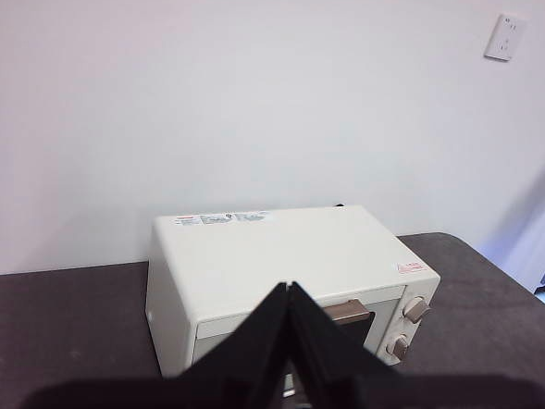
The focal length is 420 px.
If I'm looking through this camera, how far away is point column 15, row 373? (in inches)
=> about 22.6 inches
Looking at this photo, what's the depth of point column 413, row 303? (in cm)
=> about 59.3 centimeters
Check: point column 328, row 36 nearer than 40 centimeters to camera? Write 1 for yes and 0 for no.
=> 0
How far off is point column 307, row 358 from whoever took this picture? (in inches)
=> about 3.5 inches
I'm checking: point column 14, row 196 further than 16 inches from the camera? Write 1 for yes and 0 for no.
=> 1
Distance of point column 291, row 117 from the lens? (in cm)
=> about 79.1 centimeters
